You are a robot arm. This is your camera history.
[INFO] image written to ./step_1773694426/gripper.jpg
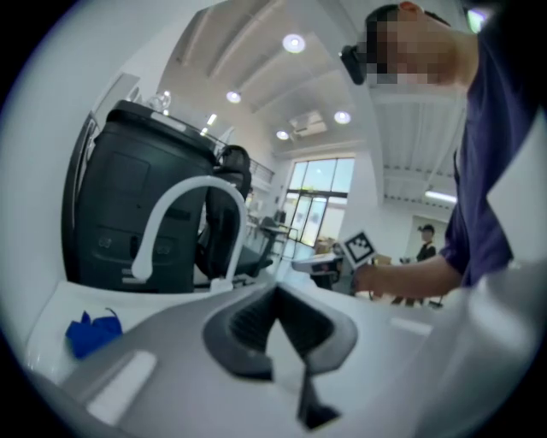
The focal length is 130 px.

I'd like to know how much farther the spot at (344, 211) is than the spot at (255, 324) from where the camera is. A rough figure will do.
14 ft
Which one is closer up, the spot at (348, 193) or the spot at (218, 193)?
the spot at (218, 193)
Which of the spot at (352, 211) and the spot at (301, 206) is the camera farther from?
the spot at (301, 206)
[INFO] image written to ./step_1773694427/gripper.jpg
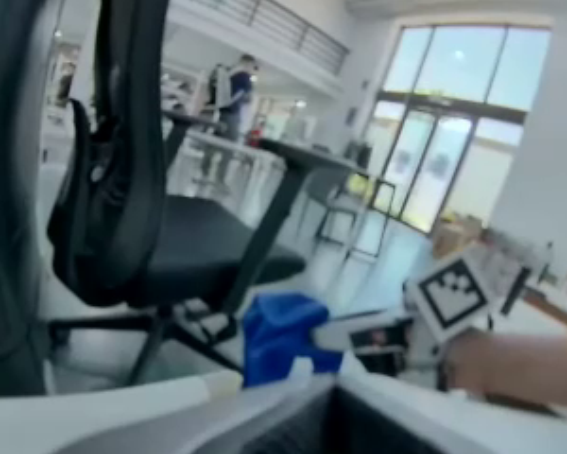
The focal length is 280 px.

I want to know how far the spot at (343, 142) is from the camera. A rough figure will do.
19 ft
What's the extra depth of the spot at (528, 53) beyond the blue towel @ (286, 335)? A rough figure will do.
9 ft
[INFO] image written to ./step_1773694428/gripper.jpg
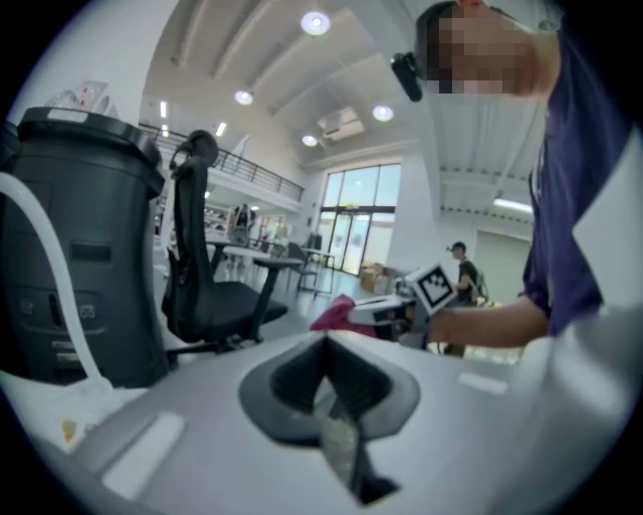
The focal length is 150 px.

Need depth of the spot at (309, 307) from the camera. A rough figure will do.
7 ft
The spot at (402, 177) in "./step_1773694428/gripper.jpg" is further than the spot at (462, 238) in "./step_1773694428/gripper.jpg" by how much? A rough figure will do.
3 ft
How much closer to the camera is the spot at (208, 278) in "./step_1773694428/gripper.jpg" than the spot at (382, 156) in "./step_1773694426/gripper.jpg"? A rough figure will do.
4 ft
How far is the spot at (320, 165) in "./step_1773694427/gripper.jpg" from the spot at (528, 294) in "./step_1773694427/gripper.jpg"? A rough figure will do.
5 ft
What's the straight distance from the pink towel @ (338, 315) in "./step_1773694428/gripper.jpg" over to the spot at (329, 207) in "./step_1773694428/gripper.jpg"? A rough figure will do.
20 ft
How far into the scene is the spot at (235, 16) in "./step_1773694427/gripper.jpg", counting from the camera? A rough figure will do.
15 ft
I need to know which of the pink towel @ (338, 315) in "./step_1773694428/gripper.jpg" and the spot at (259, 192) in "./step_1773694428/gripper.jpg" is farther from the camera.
the spot at (259, 192) in "./step_1773694428/gripper.jpg"
